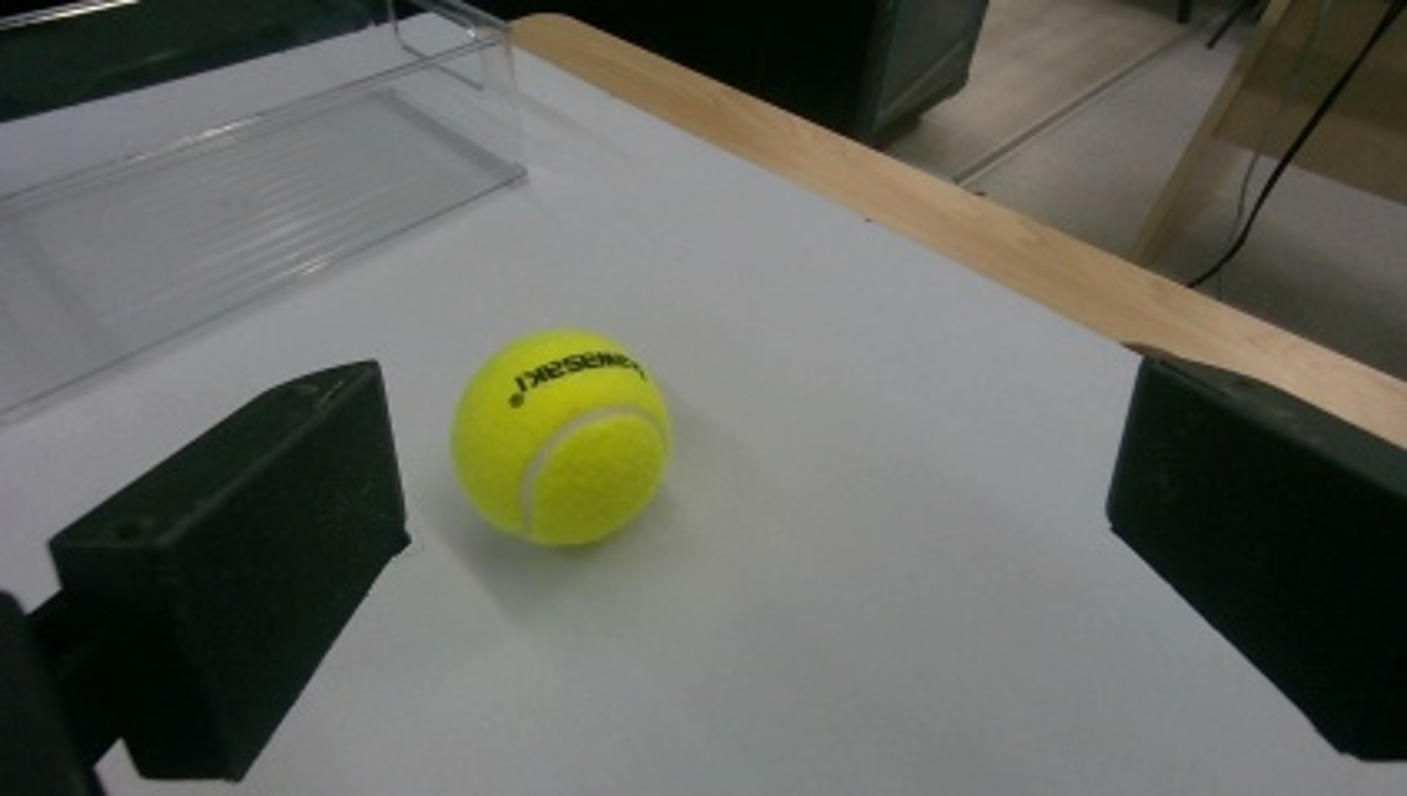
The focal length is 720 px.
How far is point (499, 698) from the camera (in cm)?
20.6
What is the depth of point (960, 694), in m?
0.21
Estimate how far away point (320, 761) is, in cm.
19.3
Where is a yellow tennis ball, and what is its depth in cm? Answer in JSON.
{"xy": [559, 442], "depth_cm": 19.8}
